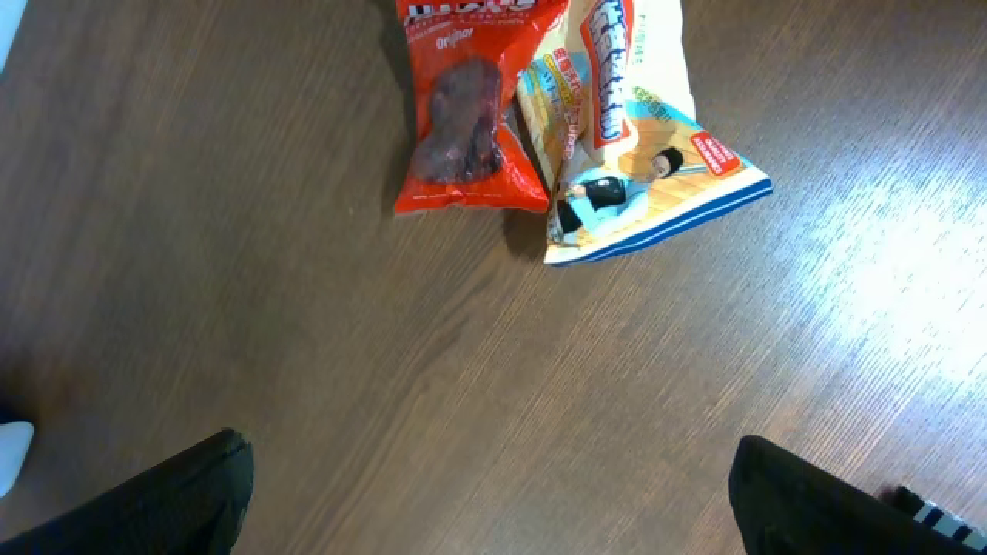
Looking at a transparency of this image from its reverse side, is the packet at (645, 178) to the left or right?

left

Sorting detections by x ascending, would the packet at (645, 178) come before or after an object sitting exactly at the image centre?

after

